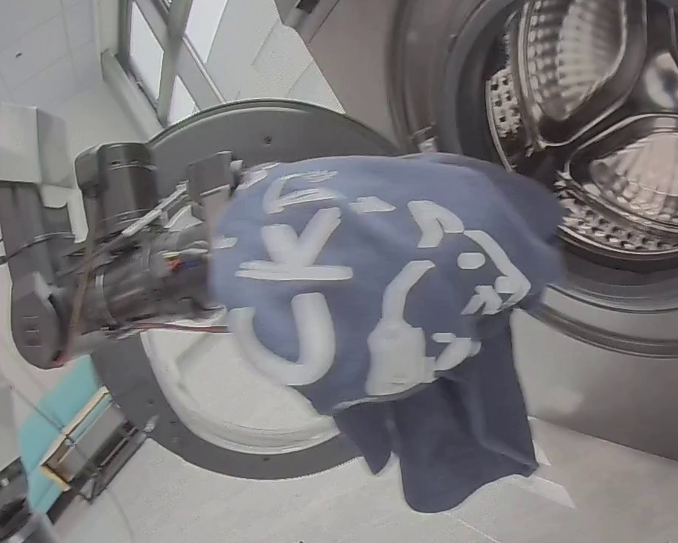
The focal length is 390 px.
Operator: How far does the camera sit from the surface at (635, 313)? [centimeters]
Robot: About 31 centimeters.
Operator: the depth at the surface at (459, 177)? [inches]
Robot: About 6 inches.
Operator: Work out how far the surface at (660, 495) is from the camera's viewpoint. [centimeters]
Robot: About 34 centimeters.
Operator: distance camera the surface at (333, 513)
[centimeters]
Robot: About 77 centimeters.
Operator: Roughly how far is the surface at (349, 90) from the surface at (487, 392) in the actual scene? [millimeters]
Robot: About 412 millimeters.
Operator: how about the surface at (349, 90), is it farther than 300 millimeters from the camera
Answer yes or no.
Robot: Yes.
